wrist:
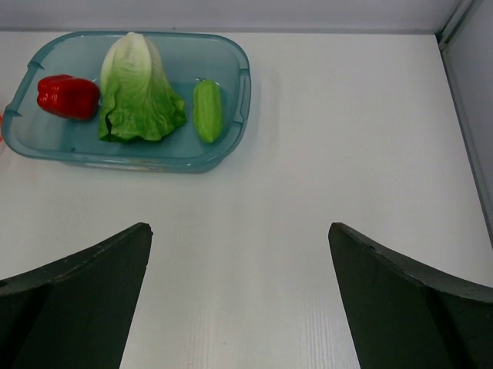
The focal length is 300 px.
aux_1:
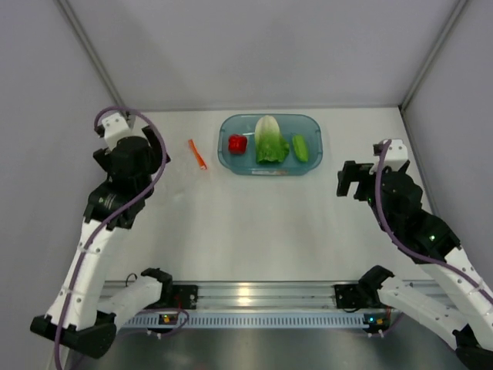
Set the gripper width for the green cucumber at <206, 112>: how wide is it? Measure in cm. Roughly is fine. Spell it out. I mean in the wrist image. five centimetres
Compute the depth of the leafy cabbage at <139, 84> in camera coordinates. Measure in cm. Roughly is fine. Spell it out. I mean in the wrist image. forty-five centimetres
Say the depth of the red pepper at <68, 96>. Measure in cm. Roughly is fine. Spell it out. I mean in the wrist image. forty-seven centimetres
